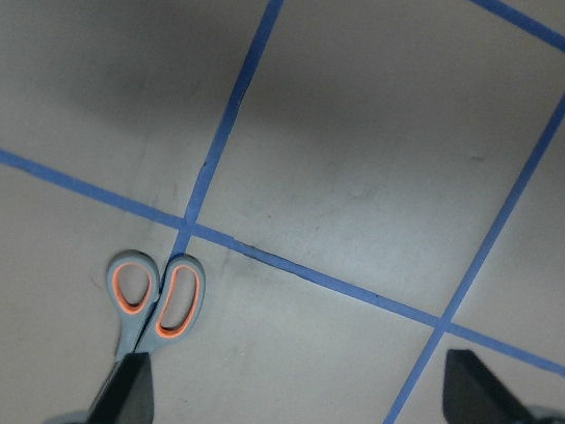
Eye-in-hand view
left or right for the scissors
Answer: Left.
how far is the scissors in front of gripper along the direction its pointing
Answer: 24.5 centimetres.
